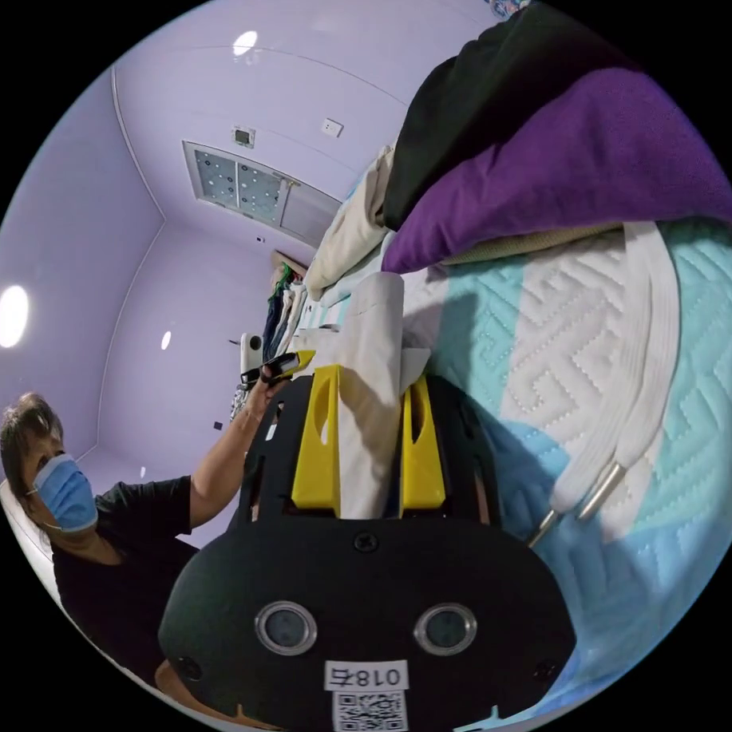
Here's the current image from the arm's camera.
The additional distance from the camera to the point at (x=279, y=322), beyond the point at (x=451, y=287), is 808 mm.
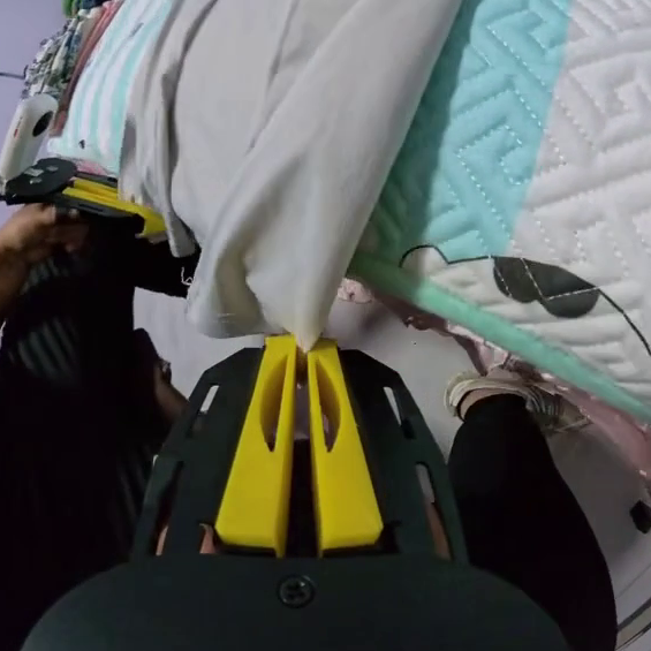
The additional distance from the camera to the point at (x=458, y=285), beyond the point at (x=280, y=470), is 80 mm.
